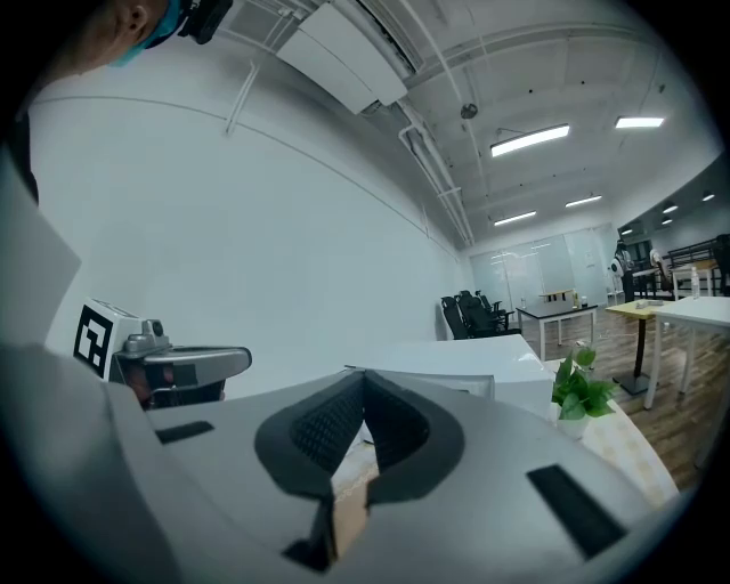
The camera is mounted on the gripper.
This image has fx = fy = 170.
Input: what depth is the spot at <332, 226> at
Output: 1006 millimetres.
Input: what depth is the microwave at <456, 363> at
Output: 328 millimetres.
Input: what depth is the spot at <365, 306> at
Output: 1121 millimetres.
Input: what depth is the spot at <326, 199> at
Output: 1003 millimetres.
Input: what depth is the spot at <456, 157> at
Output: 2515 millimetres.
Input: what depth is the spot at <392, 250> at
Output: 1544 millimetres.
